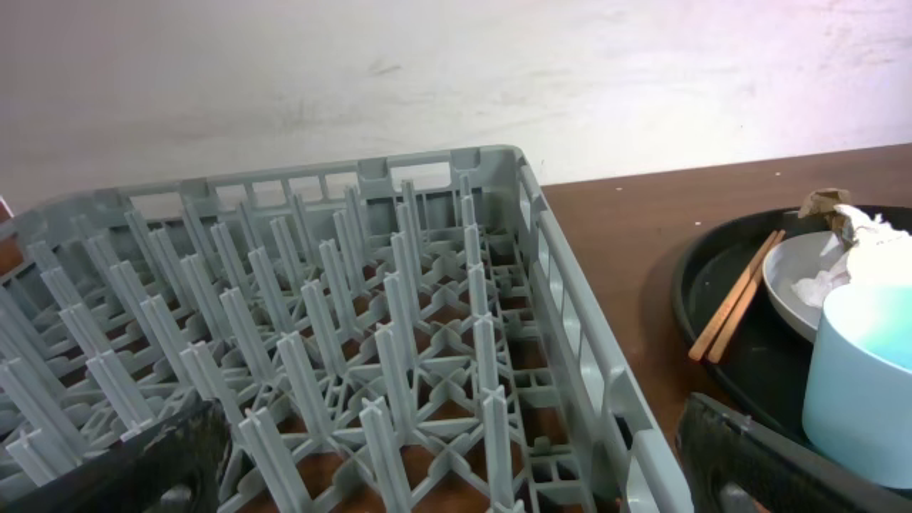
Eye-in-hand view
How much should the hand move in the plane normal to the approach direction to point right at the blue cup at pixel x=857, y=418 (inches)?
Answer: You'd move 8 in to the right and 4 in down.
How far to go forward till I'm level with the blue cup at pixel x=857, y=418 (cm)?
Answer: 10 cm in the pointing direction.
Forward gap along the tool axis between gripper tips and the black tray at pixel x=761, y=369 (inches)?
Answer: 7 in forward.
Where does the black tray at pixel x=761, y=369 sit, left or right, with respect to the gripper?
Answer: Right, no doubt.
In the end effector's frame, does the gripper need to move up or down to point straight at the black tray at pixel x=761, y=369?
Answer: It's down.
